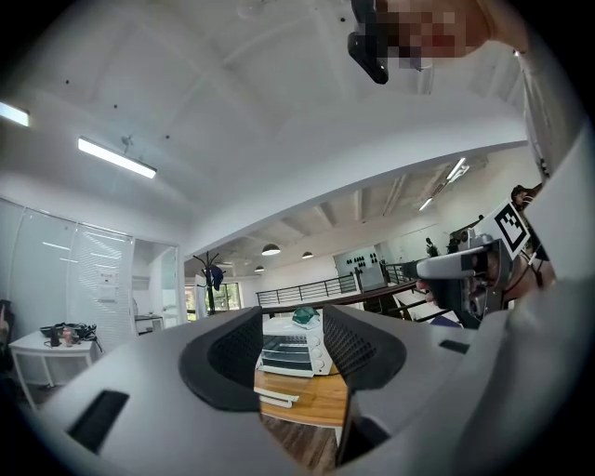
How far is point (346, 211) from the toaster oven at pixel (293, 351)? Roughly is fine.
around 19 ft
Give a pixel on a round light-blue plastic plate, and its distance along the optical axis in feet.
no round light-blue plastic plate in this image
